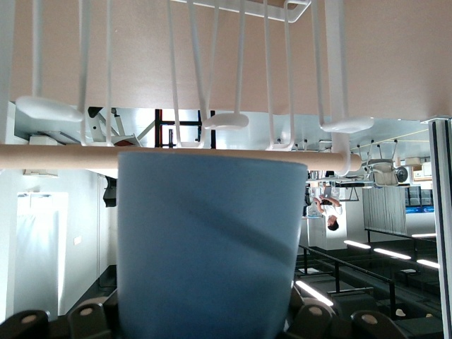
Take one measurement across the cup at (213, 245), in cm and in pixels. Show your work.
Physical span: about 6.9 cm
Edges: (118, 245), (297, 245)
Span in the image = 297 - 118 = 179 px
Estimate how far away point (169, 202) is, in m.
0.089
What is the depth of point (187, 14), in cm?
28.4
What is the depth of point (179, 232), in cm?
8.9
